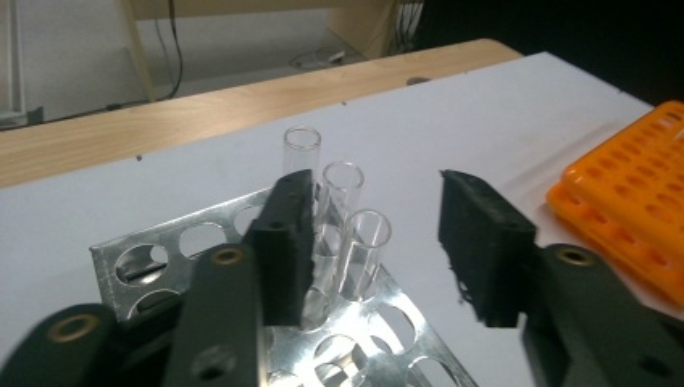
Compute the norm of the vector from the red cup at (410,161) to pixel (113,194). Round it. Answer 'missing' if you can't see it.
missing

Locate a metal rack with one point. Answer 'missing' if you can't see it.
(133,266)

